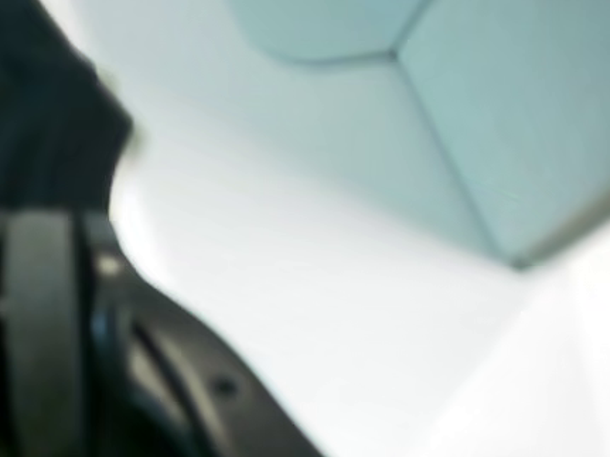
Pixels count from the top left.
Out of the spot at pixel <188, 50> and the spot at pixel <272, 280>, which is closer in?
The spot at pixel <272, 280>.
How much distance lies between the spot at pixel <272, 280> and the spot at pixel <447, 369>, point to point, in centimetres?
6.7 centimetres.
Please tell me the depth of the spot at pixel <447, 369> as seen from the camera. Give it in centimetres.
28.8 centimetres.
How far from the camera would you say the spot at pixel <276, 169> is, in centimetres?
30.7 centimetres.
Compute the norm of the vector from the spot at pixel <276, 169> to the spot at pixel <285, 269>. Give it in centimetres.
4.3 centimetres.
